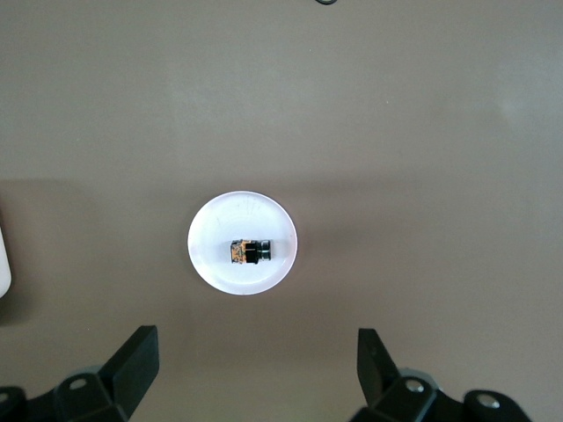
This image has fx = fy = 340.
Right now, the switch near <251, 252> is 40.8 cm from the gripper tips.
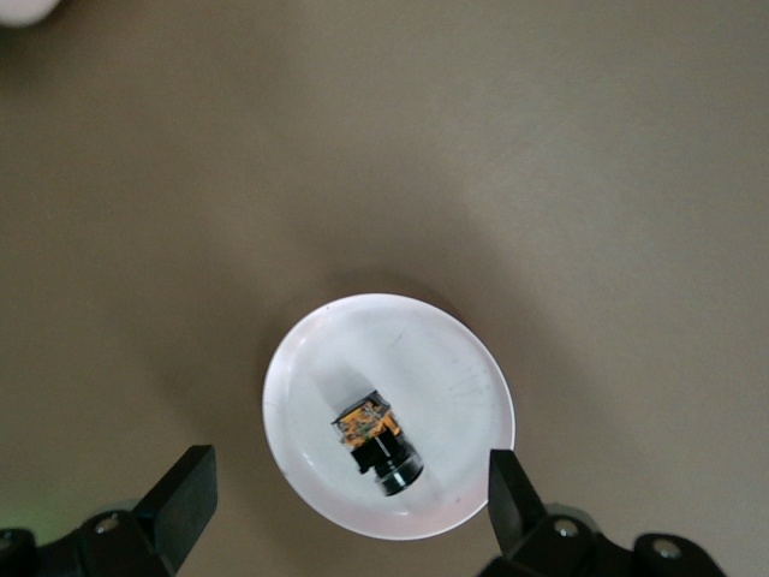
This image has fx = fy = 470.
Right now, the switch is 16.6 cm from the gripper tips.
